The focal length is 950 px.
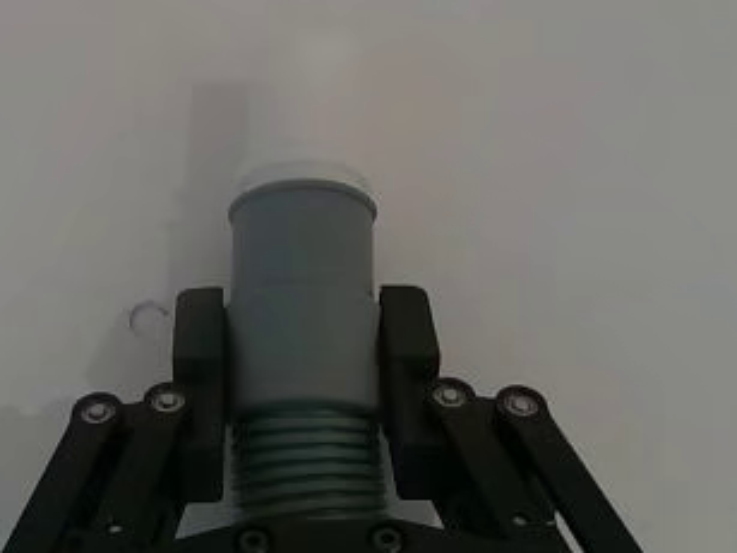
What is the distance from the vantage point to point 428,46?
0.663 ft

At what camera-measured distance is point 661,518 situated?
17.0cm

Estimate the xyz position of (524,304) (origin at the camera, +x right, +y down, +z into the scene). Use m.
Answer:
(0.029, 0.005, 0.183)

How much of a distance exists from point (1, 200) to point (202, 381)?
0.239 feet

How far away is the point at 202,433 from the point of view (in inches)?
5.65

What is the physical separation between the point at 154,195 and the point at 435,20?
0.07m

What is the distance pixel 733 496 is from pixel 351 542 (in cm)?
8.7

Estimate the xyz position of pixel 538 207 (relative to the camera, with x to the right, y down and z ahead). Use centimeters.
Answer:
(3.3, -1.4, 19.0)

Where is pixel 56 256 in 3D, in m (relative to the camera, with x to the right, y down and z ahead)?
(-0.064, -0.004, 0.187)

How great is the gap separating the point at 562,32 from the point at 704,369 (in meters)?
0.08

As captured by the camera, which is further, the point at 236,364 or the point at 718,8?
the point at 718,8

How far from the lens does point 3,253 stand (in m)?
0.19

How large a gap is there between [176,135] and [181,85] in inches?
0.48

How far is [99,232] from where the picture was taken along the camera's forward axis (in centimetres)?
18.9

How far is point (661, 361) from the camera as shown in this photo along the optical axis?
0.18 m

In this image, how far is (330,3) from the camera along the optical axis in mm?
207

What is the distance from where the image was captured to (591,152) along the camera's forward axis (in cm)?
19.6

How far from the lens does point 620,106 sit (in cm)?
20.1

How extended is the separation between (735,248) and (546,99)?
0.05 meters
